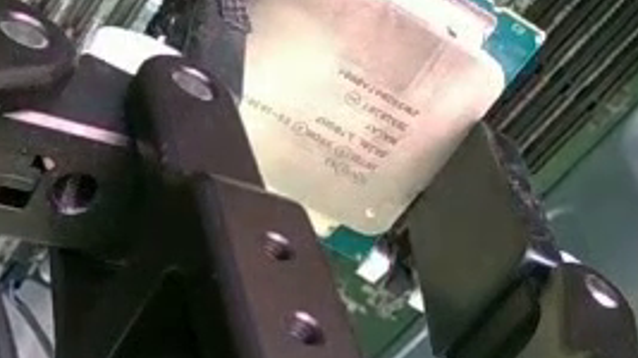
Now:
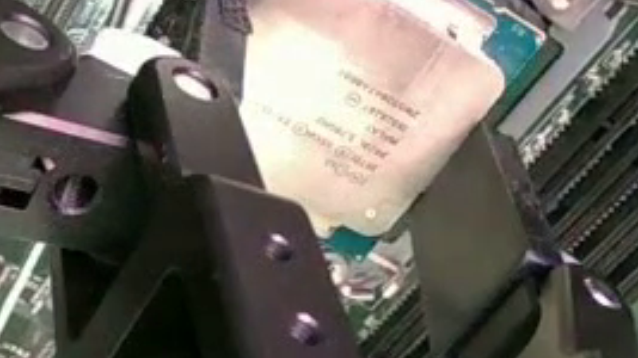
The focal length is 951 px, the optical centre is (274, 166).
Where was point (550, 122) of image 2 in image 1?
hidden
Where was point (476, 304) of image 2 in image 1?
on the gripper
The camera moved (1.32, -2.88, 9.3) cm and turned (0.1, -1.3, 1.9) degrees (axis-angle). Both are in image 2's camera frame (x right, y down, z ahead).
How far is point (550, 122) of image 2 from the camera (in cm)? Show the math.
Match in image 1: hidden, so can't triangulate
Depth by eye: about 17.7 cm
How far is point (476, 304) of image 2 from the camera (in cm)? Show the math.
Match in image 1: it moves with the camera, so can't triangulate
Depth by eye: about 13.1 cm
